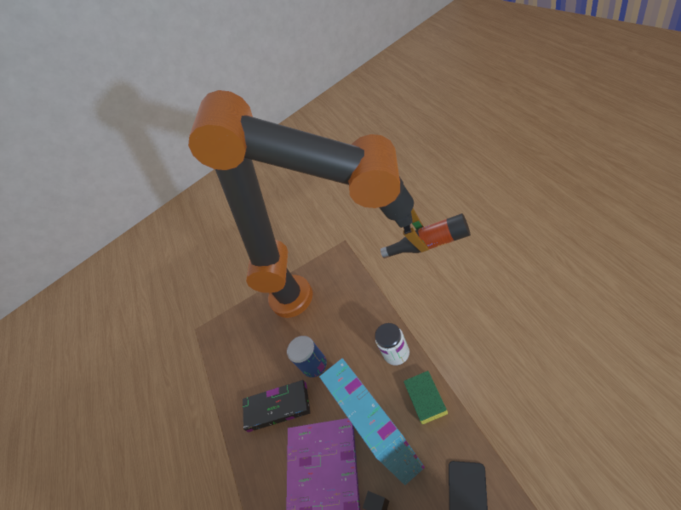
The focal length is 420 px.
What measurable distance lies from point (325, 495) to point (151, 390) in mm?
1393

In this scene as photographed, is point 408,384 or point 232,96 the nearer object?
point 232,96

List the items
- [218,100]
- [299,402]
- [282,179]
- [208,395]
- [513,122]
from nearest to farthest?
[218,100], [299,402], [208,395], [513,122], [282,179]

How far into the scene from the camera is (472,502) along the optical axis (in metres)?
0.855

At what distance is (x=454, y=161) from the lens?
2328 mm

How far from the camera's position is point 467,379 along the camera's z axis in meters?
1.610

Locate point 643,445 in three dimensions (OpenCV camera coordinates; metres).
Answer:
(0.957, 0.604, 1.328)

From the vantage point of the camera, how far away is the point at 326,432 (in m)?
1.023

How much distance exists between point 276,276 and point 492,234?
1235 millimetres

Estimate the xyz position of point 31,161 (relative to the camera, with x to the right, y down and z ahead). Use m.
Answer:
(-1.727, -0.520, 2.345)

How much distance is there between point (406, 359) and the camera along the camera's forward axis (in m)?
1.086

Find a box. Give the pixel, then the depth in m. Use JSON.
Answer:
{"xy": [372, 422], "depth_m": 0.745}

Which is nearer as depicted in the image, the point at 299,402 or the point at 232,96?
the point at 232,96

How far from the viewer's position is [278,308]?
1264 millimetres

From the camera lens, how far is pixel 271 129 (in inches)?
31.87

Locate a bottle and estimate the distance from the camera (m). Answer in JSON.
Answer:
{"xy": [432, 236], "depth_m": 1.055}

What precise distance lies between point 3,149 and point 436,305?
7.831ft

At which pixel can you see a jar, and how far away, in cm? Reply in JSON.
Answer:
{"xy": [392, 343], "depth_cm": 100.1}

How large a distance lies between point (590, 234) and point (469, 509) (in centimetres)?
140.8

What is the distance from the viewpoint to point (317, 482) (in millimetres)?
961
